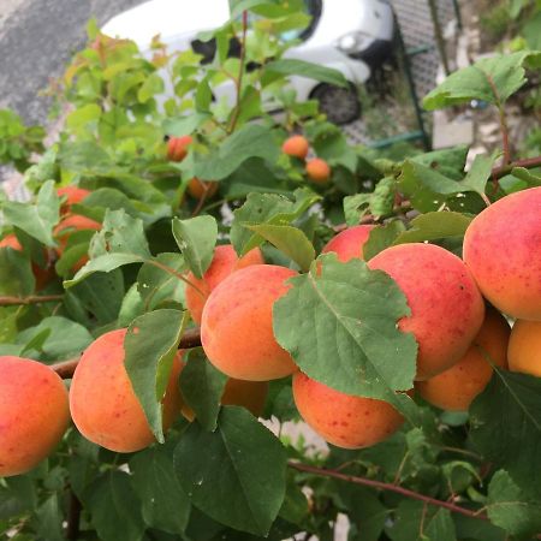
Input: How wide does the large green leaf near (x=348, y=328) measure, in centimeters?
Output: approximately 6.1 cm
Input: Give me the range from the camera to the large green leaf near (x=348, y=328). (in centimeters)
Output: approximately 38.7 cm
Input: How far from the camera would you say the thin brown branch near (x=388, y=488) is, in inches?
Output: approximately 24.1 in
